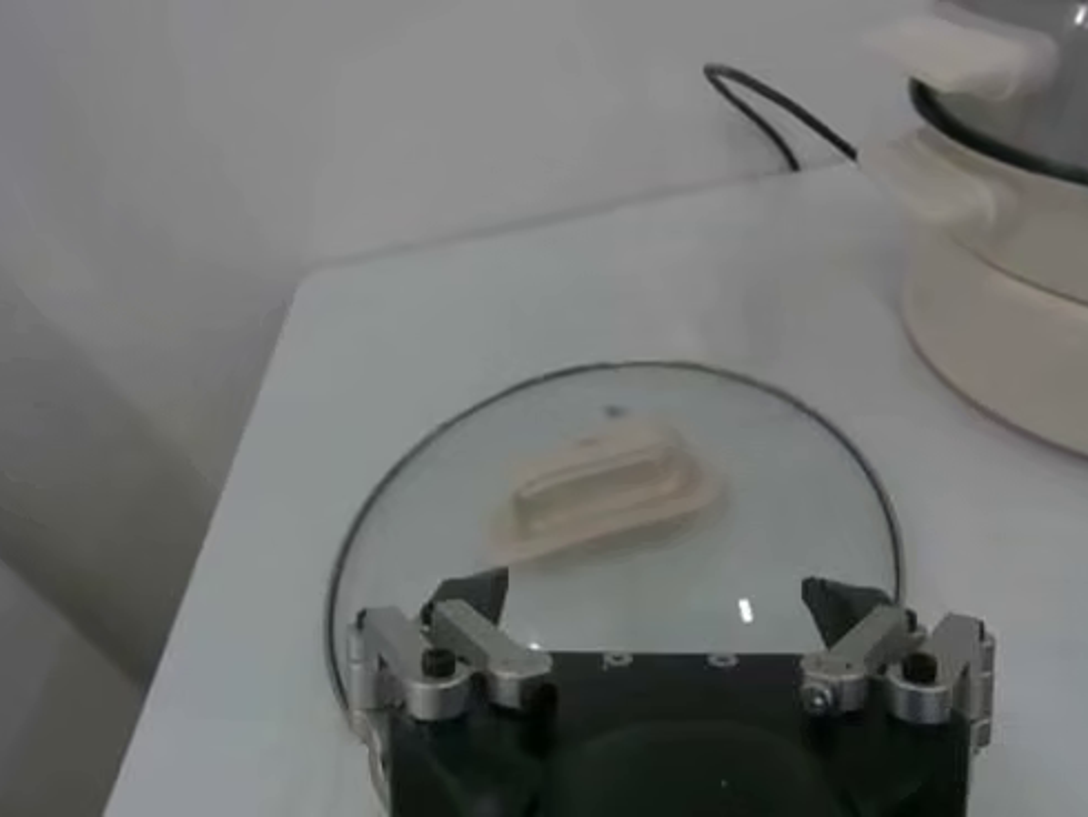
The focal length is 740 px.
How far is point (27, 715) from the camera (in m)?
0.588
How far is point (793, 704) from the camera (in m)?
0.147
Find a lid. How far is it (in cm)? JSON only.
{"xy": [662, 489], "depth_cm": 34.7}
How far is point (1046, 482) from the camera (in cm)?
35.7
